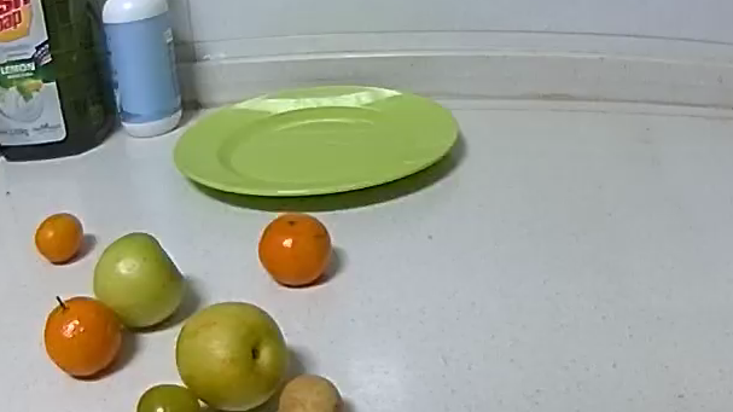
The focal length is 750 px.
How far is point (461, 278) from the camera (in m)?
0.427
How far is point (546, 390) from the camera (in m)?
0.344
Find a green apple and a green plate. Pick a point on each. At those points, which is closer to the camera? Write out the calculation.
Green apple: pixel (228, 355), depth ≈ 31.2 cm
Green plate: pixel (323, 137), depth ≈ 60.8 cm
Depths: 31.2 < 60.8
Answer: green apple
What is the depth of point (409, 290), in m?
0.418
